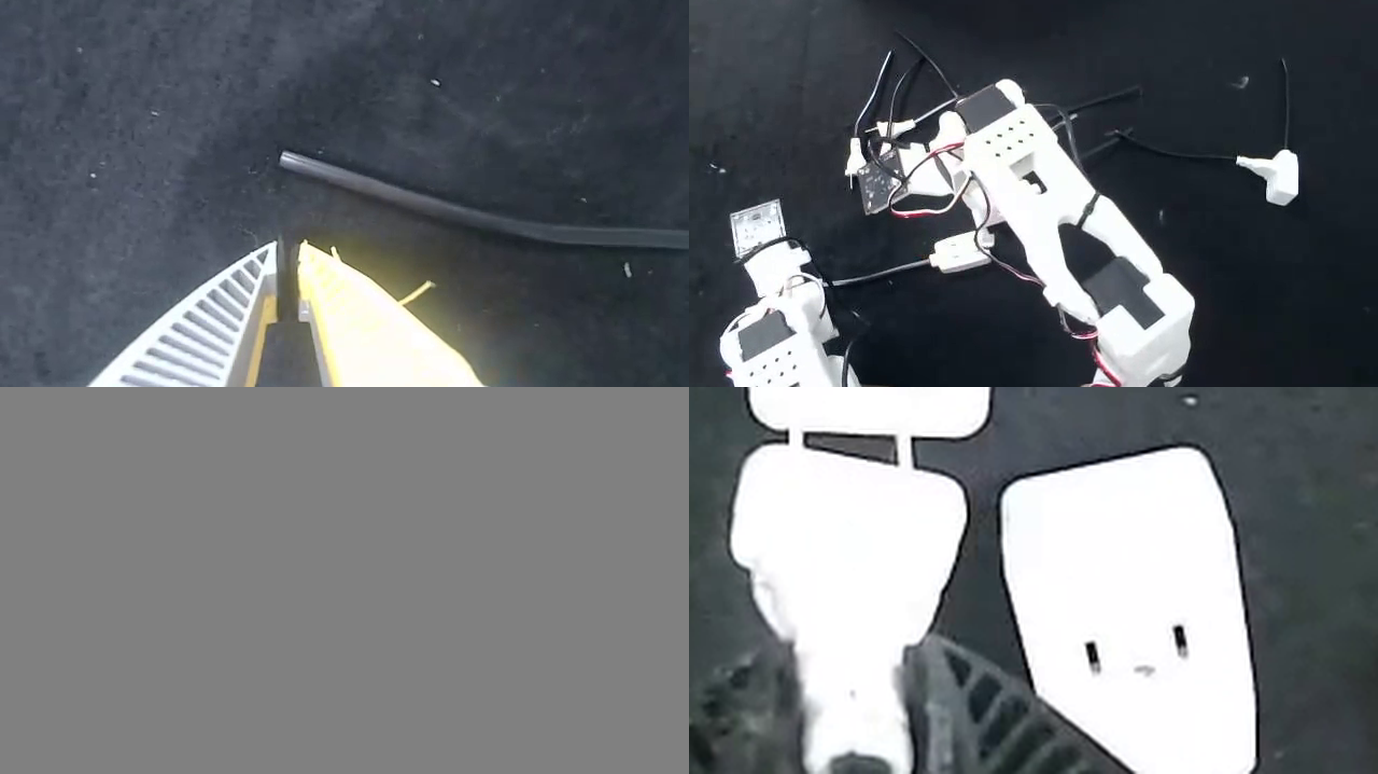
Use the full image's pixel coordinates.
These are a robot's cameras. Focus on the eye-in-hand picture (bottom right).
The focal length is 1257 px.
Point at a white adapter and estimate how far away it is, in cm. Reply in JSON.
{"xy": [1129, 619], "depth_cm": 16.9}
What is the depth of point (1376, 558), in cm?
18.5
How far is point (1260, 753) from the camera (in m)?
0.203
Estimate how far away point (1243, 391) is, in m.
0.174
